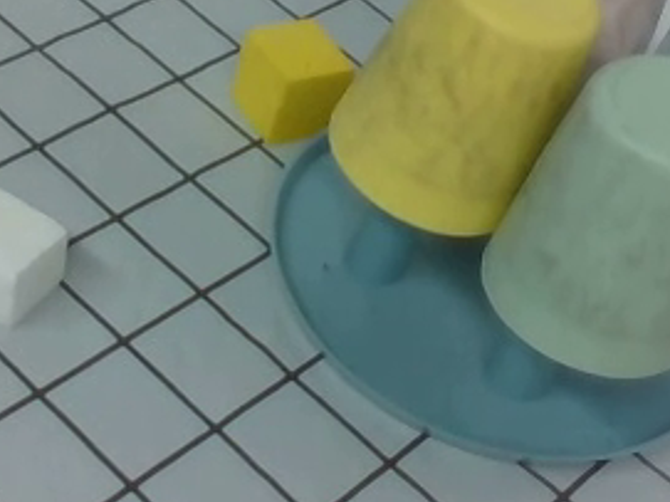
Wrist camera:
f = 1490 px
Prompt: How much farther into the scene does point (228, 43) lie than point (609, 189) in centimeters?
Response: 19.9 centimeters

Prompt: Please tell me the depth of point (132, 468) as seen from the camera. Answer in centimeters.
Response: 49.1 centimeters

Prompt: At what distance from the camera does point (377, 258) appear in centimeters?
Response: 56.6 centimeters

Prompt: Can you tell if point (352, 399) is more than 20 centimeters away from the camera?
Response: yes

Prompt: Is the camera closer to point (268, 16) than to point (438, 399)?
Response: no

